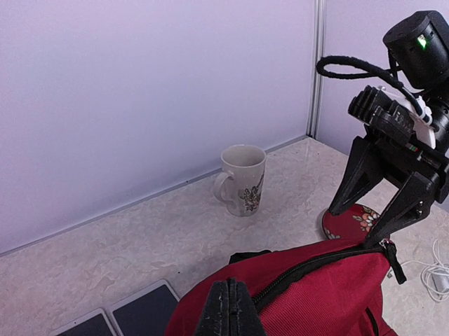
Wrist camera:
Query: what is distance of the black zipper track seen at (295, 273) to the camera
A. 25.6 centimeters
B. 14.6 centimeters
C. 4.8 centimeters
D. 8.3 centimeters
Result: B. 14.6 centimeters
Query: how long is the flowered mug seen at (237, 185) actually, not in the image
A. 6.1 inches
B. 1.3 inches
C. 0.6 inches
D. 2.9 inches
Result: A. 6.1 inches
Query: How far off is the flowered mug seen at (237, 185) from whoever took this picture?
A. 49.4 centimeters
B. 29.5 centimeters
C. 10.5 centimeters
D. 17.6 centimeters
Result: A. 49.4 centimeters
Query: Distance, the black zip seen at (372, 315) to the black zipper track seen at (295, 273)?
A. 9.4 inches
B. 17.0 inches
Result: A. 9.4 inches
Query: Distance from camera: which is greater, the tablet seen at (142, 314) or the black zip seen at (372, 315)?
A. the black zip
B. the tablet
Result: B. the tablet
